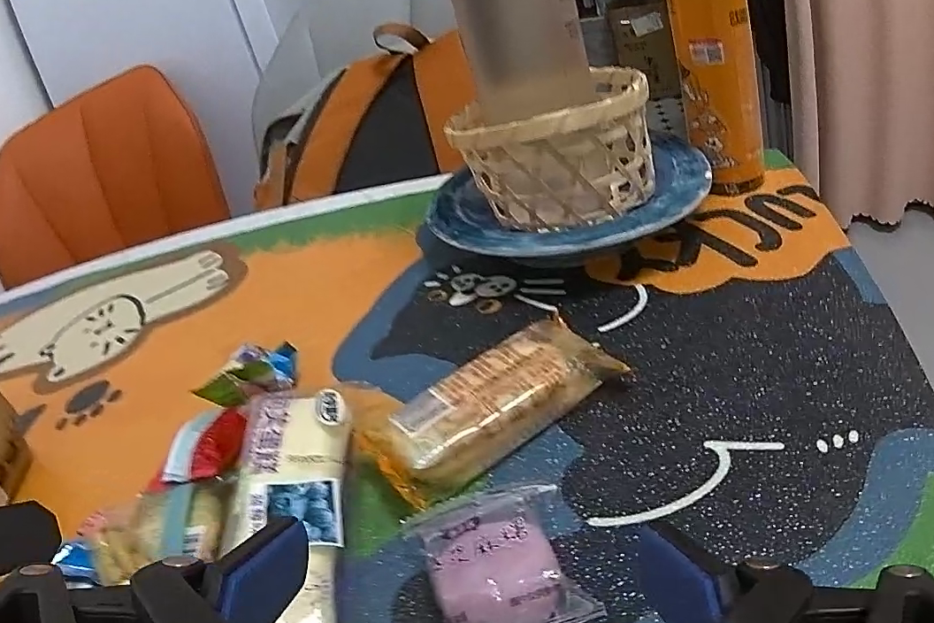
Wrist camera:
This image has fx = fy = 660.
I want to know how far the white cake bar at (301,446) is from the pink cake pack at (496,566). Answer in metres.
0.098 metres

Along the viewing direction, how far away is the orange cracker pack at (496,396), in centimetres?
24.7 centimetres

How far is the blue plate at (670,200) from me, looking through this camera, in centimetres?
31.9 centimetres

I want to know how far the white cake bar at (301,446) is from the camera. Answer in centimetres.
24.7 centimetres

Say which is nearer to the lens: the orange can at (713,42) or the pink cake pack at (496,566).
the pink cake pack

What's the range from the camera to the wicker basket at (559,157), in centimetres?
30.6 centimetres

